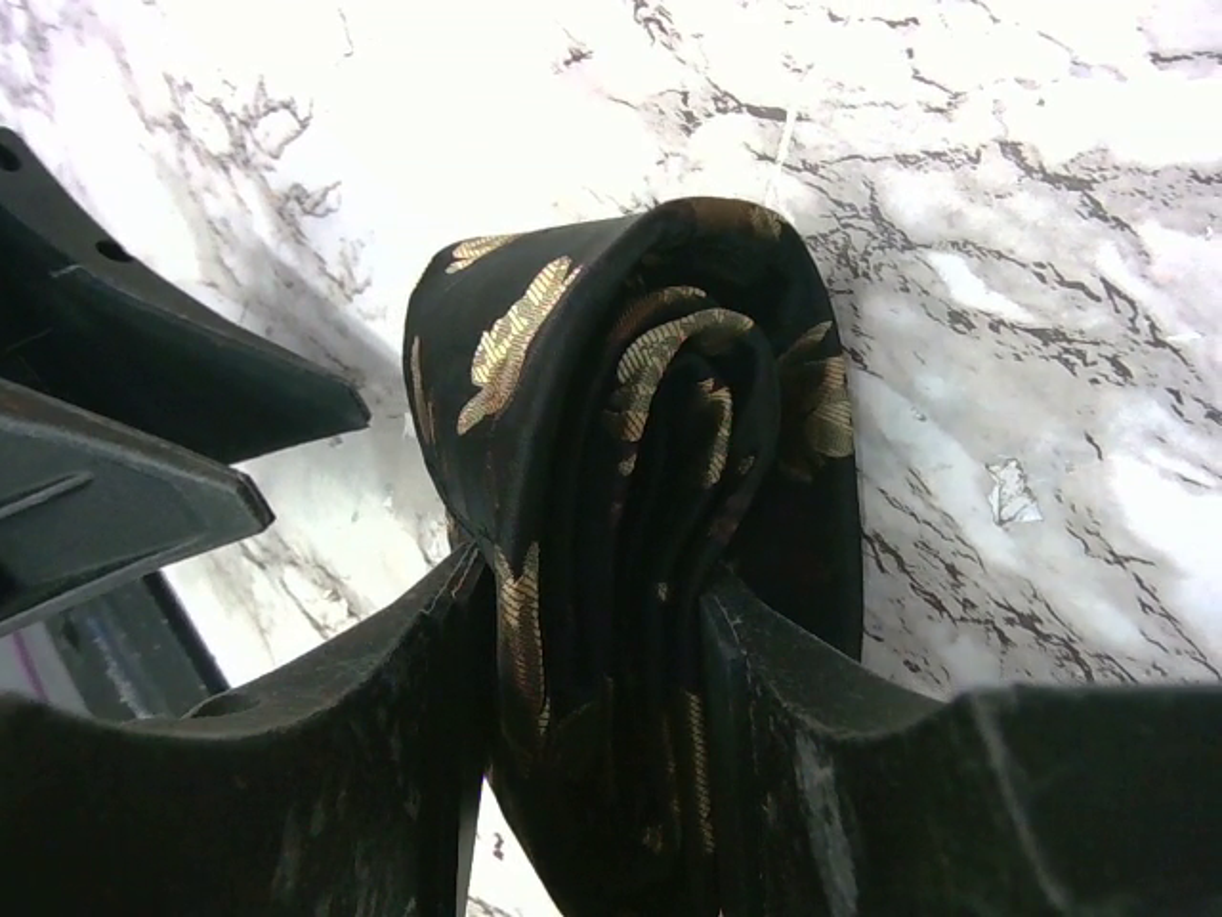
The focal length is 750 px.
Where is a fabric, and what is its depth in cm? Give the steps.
Position in the image: (625, 383)
Edges: (598, 222), (715, 842)
Size in pixels = √((715 − 598)² + (842 − 222)²) = 631 px
Physical size ≈ 9.0 cm
Depth = focal length × physical size / size in pixels = 750 × 9.0 / 631 = 10.7 cm
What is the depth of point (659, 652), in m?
0.113
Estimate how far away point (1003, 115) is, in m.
0.123
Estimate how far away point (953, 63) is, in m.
0.126
